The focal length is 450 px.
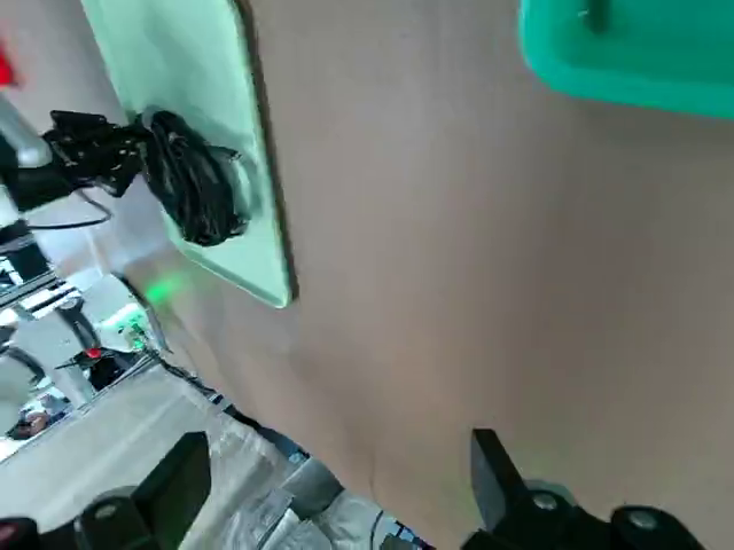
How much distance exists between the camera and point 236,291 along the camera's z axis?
69.0 centimetres

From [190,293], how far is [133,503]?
77.0 cm

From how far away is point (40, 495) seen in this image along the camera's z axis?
4.969 ft

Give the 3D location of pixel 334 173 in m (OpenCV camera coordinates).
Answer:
(-0.032, -0.097, 0.415)

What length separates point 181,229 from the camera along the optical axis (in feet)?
1.914

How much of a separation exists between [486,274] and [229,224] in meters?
0.329

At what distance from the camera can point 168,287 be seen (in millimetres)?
880

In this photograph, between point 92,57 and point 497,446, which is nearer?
point 497,446

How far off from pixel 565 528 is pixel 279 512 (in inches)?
48.43

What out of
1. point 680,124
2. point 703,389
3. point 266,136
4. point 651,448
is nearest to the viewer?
point 680,124

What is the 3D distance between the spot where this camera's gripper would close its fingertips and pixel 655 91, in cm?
21.2

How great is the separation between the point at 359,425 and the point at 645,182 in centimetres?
52.7

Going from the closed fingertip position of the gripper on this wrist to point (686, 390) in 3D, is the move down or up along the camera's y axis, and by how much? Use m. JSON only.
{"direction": "down", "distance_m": 0.025}

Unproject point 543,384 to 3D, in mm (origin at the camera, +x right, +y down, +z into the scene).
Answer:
(154, 95, 391)

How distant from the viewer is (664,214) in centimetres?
25.9

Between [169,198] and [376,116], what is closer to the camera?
[376,116]

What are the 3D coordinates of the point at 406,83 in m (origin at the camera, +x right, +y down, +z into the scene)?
(0.027, -0.140, 0.319)

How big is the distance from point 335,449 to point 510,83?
26.78 inches

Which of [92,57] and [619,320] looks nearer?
[619,320]

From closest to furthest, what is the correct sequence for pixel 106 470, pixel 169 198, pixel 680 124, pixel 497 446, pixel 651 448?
pixel 497 446 → pixel 680 124 → pixel 651 448 → pixel 169 198 → pixel 106 470

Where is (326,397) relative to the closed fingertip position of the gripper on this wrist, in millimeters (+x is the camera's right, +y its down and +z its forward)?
(-57, 132, 532)

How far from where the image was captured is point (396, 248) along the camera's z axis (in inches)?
16.43

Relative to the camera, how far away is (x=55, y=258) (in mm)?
1428

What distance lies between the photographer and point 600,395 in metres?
0.358

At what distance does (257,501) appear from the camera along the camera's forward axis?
1.218 m

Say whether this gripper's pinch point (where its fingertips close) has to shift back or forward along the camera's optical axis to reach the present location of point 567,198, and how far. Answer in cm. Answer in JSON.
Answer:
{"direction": "forward", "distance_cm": 13.5}

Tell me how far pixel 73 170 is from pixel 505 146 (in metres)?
0.442
